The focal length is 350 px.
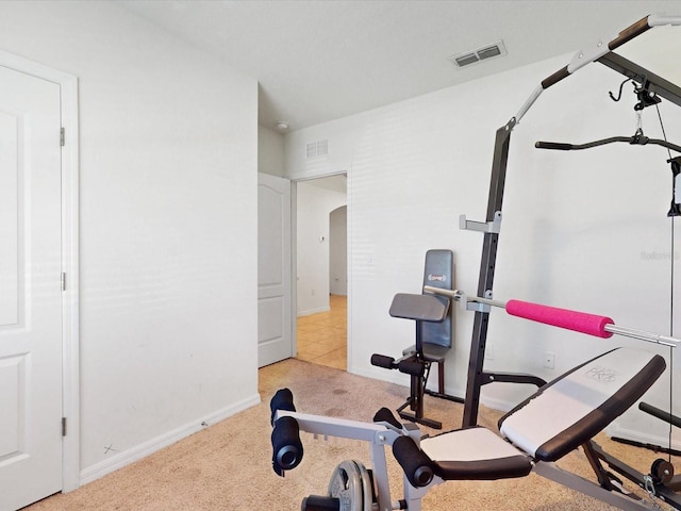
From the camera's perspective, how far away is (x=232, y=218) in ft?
8.52

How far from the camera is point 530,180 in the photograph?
254 cm

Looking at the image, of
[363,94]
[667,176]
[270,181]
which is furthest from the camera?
[270,181]

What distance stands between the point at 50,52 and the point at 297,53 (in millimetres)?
1383

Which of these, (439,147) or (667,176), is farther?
(439,147)

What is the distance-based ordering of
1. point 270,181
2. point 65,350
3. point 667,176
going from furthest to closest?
point 270,181 > point 667,176 > point 65,350

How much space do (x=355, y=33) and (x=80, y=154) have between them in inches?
67.9

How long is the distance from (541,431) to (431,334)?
5.24 ft

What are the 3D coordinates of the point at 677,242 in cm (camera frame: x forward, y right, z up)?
(206, 199, 8)

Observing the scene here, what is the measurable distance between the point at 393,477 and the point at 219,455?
1.02 metres

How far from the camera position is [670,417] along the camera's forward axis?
5.32 ft

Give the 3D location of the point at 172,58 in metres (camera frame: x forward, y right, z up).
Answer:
(2.22, -1.07, 1.26)

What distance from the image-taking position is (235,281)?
2625 mm

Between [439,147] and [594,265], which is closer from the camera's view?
[594,265]

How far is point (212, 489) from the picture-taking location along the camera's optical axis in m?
1.76

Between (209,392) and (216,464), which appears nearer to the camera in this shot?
(216,464)

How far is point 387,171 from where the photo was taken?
10.6 feet

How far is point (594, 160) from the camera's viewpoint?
2.31m

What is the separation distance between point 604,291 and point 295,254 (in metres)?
2.86

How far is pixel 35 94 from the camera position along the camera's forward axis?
1.66m

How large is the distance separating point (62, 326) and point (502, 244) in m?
2.81

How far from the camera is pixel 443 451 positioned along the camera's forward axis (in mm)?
1241

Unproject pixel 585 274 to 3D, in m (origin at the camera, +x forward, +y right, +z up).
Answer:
(2.33, 1.64, -0.12)
